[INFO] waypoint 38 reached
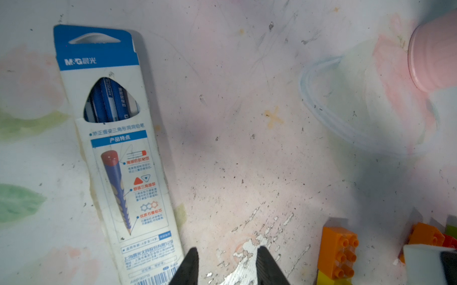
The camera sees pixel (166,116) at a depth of 0.148 m.
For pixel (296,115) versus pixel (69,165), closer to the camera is pixel (69,165).
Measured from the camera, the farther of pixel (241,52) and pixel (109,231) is pixel (241,52).
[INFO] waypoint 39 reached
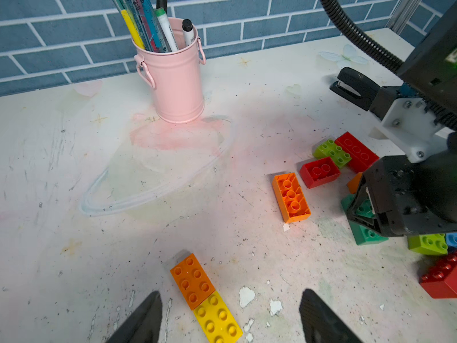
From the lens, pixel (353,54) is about 0.485 m away.
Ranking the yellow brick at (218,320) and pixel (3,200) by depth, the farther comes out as pixel (3,200).
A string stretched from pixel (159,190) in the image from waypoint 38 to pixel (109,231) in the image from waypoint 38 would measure 0.042 m.
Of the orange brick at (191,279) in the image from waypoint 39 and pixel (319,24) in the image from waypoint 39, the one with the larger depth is pixel (319,24) in the image from waypoint 39.
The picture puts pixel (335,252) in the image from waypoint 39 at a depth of 0.248 m.
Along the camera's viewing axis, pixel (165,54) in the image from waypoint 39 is 0.267 m out.
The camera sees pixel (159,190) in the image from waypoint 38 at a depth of 0.129 m.
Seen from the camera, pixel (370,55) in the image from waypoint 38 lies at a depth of 0.224 m.
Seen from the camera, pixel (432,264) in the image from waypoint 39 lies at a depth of 0.242 m.
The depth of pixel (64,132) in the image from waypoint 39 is 0.349 m.
